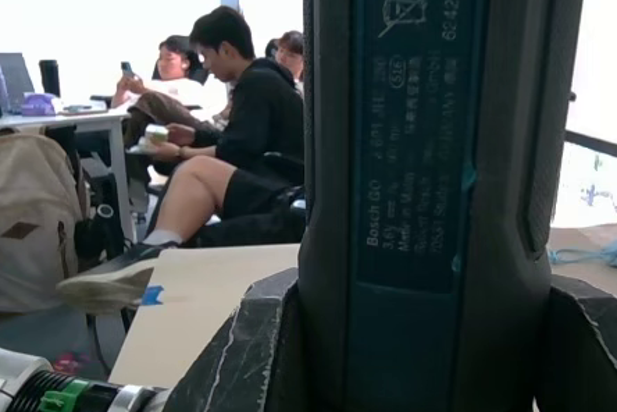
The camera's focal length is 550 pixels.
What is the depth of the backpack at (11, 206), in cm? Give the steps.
True size ≈ 41.0 cm
Opposite edges: (11, 128), (11, 312)
Size in pixels = 312 - 128 = 184 px
Depth = focal length * true size / size in pixels = 550 * 41.0 / 184 = 122.6 cm
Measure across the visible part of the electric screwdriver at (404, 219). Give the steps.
True size ≈ 3.1 cm
Opposite edges: (308, 218), (548, 222)
Size in pixels = sqrt((548 - 308)^2 + (222 - 218)^2) = 240 px
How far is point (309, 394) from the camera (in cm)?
8.5
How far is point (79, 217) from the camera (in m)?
1.24
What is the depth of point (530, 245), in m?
0.07
